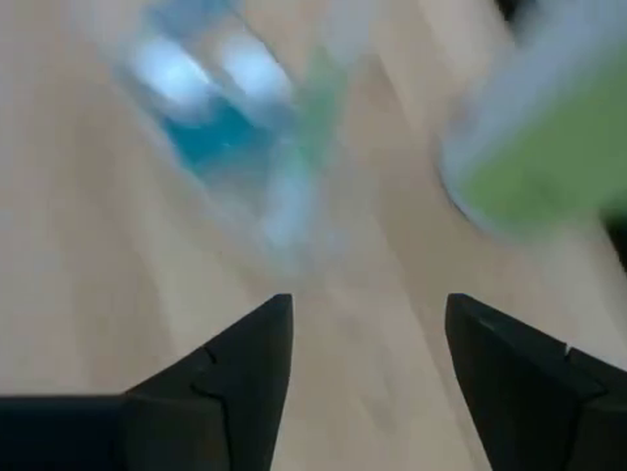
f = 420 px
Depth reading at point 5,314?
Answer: ~22.8 cm
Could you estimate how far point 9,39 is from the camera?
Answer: ~26.5 cm
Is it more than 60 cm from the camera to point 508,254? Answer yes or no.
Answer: no
